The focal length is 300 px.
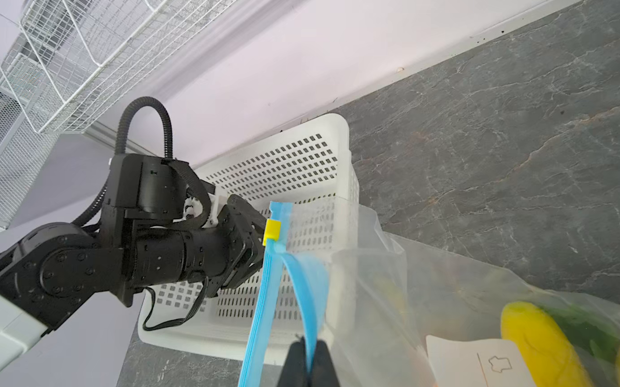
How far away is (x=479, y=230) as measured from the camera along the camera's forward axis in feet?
1.055

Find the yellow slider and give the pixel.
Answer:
(273, 233)

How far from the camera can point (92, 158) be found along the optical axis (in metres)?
0.707

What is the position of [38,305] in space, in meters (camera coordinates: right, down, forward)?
(-0.207, 0.080, 0.230)

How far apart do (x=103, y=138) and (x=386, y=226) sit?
70.5 cm

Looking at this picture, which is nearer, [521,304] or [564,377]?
[564,377]

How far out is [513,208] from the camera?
0.311m

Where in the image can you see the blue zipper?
(257, 323)

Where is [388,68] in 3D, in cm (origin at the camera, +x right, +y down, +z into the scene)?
(13.1, -19.6, 50.3)

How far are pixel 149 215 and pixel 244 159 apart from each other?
17.4cm

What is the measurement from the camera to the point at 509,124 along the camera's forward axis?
0.347 meters

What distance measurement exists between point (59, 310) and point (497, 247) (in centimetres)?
39.3

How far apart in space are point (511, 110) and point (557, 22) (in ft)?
0.393

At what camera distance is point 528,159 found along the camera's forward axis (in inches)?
12.63

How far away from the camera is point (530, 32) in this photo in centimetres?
37.7

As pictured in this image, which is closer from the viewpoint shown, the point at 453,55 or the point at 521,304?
the point at 521,304

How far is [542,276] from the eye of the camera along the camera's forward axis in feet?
0.906

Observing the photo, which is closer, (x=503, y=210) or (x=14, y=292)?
(x=14, y=292)

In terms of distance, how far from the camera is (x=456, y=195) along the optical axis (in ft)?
1.149
